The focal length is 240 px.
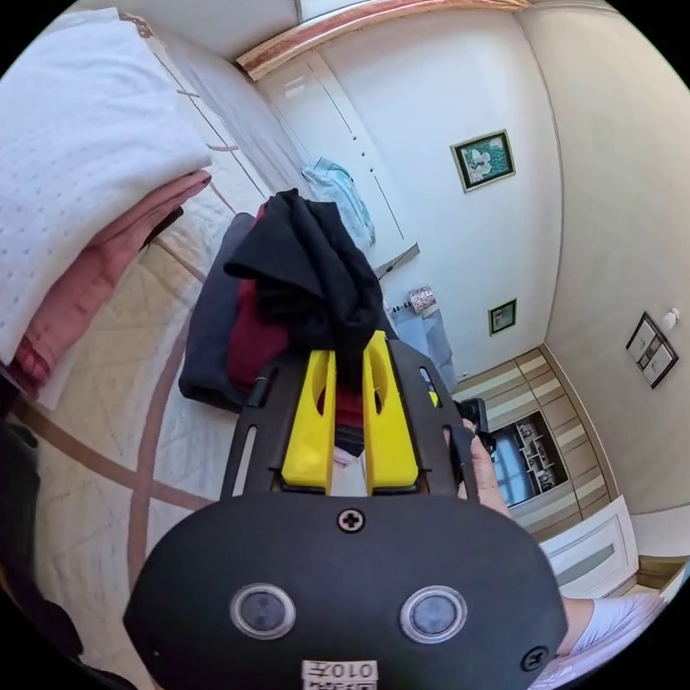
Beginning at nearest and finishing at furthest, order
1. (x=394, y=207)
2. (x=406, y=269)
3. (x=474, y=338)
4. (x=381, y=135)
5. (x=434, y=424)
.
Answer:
(x=434, y=424)
(x=381, y=135)
(x=394, y=207)
(x=406, y=269)
(x=474, y=338)

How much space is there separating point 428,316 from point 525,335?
90.02 inches

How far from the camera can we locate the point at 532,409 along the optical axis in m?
3.330

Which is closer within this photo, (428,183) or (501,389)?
(428,183)

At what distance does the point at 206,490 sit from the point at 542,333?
16.452 feet

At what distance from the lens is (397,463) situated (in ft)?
0.218

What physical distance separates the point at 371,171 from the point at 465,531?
2.176m

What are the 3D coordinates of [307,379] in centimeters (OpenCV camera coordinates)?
(-1.5, 1.4, 9.4)

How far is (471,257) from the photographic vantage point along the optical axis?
7.701ft

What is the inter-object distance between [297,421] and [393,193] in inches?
87.63

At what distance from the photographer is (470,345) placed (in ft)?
11.384

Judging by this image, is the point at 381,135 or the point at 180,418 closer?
the point at 180,418

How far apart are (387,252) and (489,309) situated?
5.906 ft

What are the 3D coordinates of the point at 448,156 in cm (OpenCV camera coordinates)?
(88.7, -158.0, 153.1)

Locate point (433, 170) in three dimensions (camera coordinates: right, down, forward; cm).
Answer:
(76.4, -148.5, 163.9)

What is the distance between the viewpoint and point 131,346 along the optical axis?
154mm

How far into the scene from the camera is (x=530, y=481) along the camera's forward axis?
2836mm

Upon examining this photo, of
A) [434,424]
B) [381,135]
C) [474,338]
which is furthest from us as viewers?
[474,338]

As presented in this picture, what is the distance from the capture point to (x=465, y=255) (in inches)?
91.79

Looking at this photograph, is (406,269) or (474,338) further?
(474,338)

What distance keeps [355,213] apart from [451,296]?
5.709 ft

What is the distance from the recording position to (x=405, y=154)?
5.051 ft

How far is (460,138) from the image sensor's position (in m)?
1.393
